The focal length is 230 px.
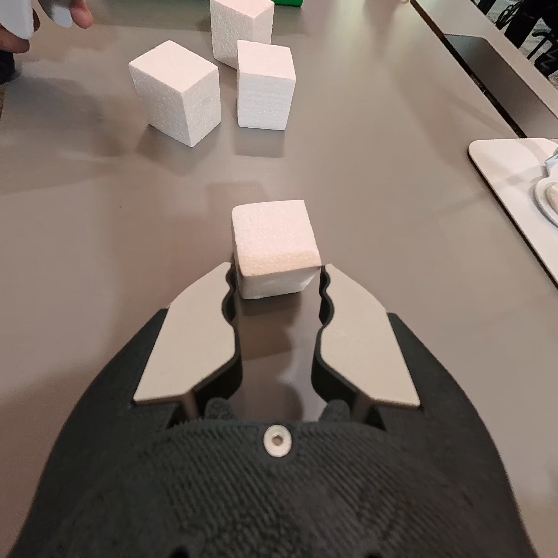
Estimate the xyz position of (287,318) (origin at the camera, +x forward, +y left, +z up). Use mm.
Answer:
(175, -6, -29)

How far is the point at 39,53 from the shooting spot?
0.760 ft

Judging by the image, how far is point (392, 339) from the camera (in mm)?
81

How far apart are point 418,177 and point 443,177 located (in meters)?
0.034

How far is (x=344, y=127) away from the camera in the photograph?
0.269m

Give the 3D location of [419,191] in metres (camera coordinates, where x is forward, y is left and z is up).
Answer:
(0.250, -0.150, 0.094)

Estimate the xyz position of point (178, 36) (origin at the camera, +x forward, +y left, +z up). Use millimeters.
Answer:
(280, 120, 290)

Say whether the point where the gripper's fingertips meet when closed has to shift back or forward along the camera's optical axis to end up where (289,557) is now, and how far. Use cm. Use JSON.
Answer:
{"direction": "back", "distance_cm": 10.9}

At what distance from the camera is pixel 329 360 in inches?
2.89

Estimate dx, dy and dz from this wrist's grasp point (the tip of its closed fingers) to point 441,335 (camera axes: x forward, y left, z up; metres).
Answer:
(0.044, -0.132, -0.053)

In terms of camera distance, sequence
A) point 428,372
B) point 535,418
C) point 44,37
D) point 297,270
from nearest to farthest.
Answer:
1. point 428,372
2. point 297,270
3. point 535,418
4. point 44,37

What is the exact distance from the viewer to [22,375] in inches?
5.33

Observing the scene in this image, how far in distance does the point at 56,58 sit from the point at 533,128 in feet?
1.961

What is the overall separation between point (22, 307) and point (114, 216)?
3.25 inches

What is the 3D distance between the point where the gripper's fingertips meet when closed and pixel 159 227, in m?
0.107

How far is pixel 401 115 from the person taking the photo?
29.6 centimetres

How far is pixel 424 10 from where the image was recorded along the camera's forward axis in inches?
16.98

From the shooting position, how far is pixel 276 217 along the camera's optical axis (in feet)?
0.481

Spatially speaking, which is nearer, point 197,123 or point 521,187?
point 197,123

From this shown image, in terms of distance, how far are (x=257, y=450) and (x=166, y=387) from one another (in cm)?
3.1

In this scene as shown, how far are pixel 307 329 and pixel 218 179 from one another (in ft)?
0.504

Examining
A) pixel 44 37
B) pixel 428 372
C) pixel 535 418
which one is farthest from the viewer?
pixel 44 37

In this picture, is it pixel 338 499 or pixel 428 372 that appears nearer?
pixel 338 499

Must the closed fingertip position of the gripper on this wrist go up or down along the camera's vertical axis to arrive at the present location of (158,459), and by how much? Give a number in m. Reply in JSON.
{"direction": "down", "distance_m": 0.043}

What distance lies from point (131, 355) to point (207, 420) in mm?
34

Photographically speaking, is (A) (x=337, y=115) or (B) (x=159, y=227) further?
(A) (x=337, y=115)

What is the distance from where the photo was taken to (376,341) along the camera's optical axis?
8.0 cm
